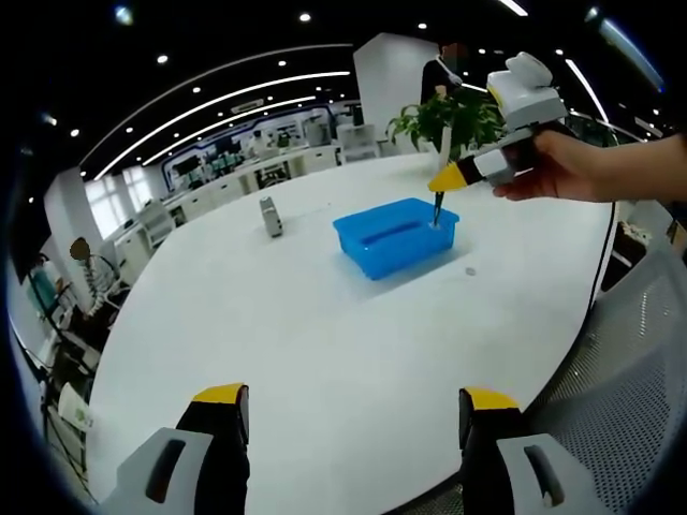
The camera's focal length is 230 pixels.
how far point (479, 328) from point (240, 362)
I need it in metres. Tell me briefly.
approx 0.273 m
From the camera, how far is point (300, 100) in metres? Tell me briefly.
4.145 m or so.
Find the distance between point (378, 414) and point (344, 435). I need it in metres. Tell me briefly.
Just about 0.035 m.
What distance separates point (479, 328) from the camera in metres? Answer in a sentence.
I'd estimate 0.218 m.
